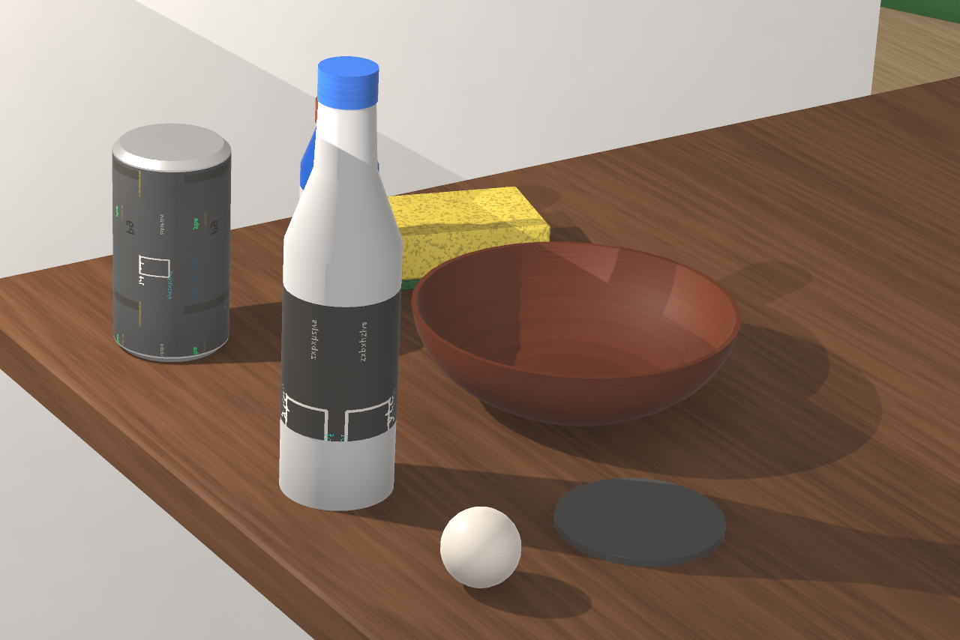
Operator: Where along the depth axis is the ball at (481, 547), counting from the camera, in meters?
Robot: 1.42 metres
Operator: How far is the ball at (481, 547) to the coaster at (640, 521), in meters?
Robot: 0.12 metres
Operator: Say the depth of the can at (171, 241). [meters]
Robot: 1.62 metres
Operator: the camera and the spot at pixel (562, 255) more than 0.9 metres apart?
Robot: yes
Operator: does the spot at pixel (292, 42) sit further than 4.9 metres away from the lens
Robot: no
